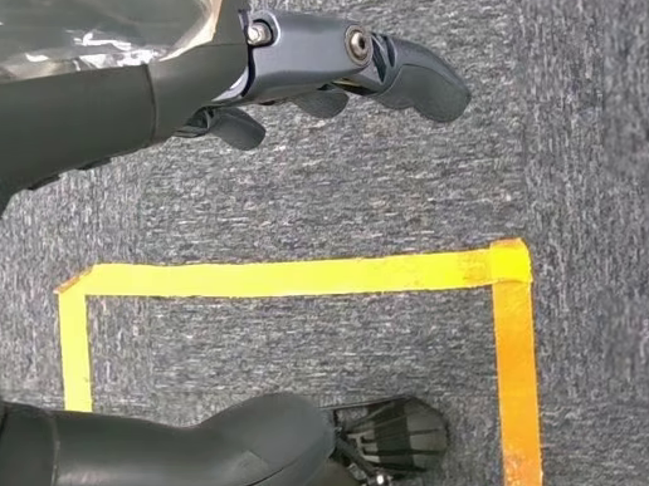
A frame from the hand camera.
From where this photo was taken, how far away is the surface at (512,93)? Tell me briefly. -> The distance from the camera to the surface at (512,93) is 202 mm.
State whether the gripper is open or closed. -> Open
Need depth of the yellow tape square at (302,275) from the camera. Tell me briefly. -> The camera is separated from the yellow tape square at (302,275) by 231 mm.
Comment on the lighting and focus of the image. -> Evenly lit, slightly soft focus
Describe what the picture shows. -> Dark robotic fingers reach in from the left over a grey carpeted floor marked with an outline of yellow and orange tape.
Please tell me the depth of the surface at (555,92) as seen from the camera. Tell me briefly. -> The surface at (555,92) has a depth from the camera of 199 mm.
